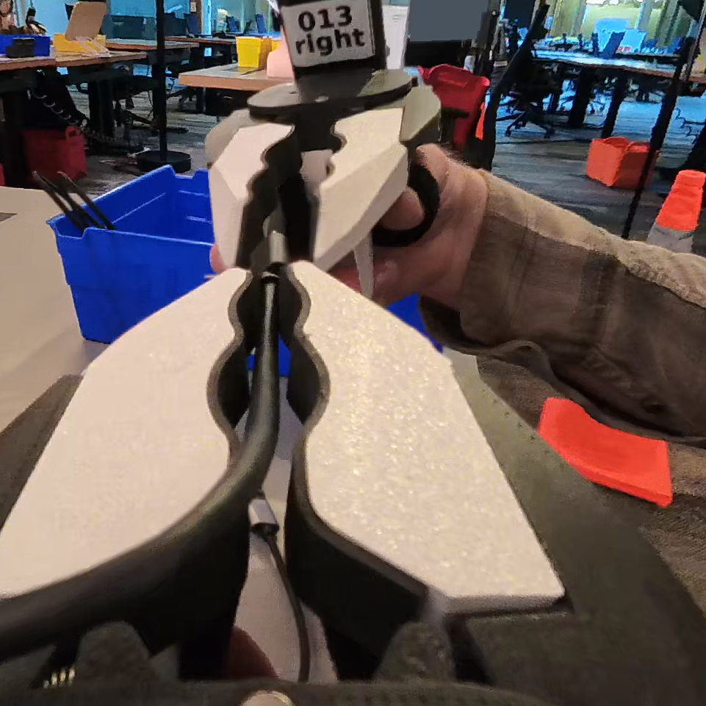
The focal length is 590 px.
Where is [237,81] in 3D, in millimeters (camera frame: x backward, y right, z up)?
(-1702, -356, 823)

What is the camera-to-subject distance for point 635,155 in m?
4.320

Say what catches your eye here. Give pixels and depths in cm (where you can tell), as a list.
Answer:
- blue bin [130,258]: 40.6 cm
- black USB-C cable [256,441]

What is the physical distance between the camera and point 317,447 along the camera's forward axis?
0.268ft

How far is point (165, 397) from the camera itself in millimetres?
87

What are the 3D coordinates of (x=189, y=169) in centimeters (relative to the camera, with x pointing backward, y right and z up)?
(-388.4, -114.5, 127.7)

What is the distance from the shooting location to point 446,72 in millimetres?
2401

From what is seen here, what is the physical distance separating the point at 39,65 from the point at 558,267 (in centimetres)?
320.9

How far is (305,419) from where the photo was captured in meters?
0.101

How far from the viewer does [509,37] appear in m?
4.401

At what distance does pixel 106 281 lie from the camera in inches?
16.58

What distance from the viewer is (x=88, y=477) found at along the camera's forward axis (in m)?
0.073
